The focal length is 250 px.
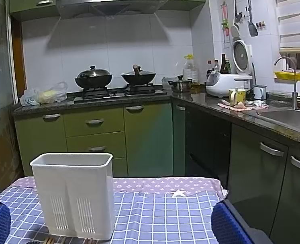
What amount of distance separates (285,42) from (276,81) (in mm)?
276

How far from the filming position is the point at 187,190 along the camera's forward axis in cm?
61.9

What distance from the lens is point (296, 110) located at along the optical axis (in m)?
1.17

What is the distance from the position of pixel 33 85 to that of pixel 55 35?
0.55 m

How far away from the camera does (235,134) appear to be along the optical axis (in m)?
1.13

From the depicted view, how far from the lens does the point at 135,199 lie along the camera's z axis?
22.76 inches

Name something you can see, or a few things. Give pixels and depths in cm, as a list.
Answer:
- white holder (75, 192): 40.0 cm

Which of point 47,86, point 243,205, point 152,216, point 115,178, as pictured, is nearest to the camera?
point 152,216

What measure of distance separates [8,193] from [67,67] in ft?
6.12

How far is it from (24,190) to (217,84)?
1410mm

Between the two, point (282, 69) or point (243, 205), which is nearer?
point (243, 205)

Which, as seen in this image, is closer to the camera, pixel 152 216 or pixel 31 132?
pixel 152 216

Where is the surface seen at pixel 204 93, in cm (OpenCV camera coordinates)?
(46.5, -24.2, 203.7)

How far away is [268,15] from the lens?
1.50 meters

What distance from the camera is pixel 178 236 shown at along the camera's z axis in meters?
0.43

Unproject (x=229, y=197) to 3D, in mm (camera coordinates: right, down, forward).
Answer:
(430, 388, 1224)

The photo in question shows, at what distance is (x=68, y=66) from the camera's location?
226.7 cm

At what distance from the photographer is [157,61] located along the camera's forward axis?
8.109 feet
